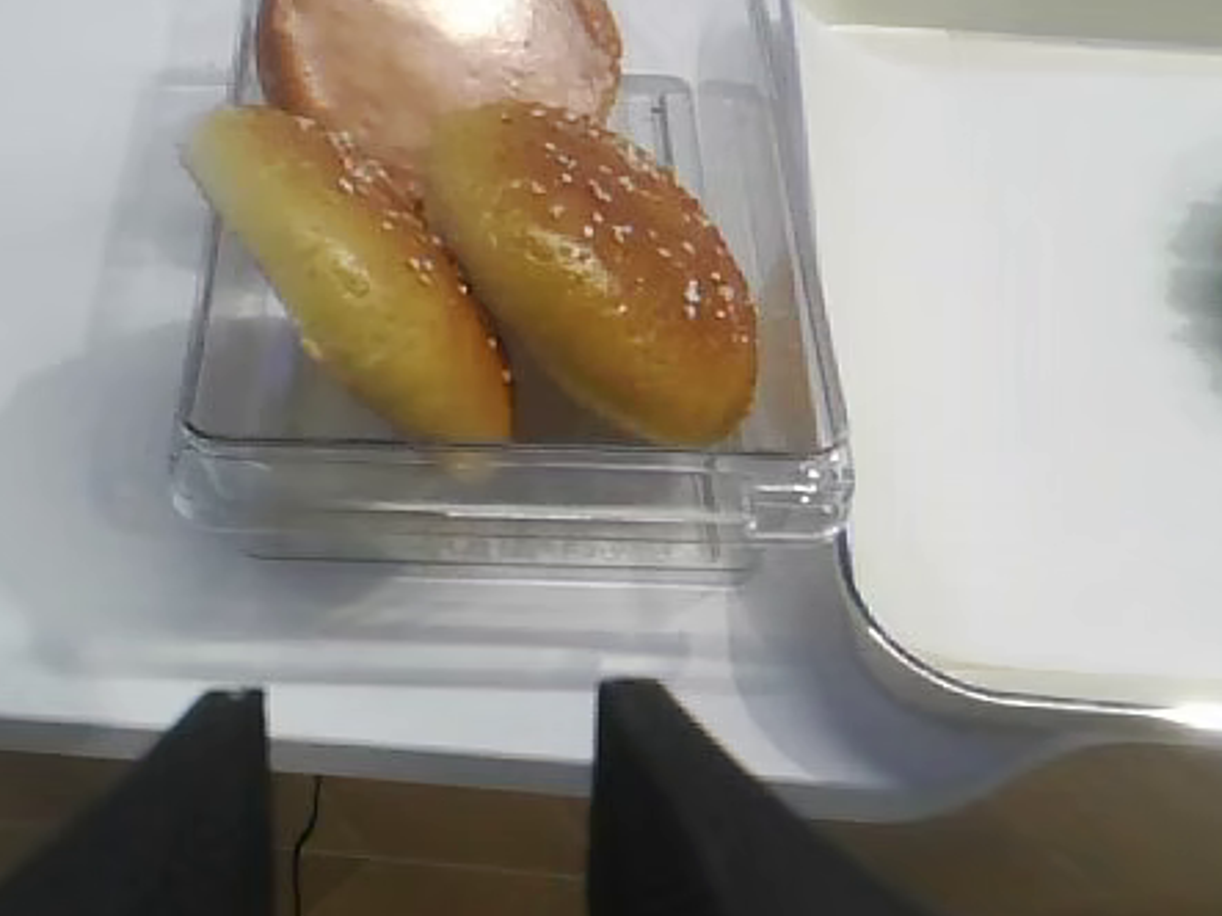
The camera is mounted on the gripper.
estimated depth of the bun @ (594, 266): 27.9 cm
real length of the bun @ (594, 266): 9.4 cm
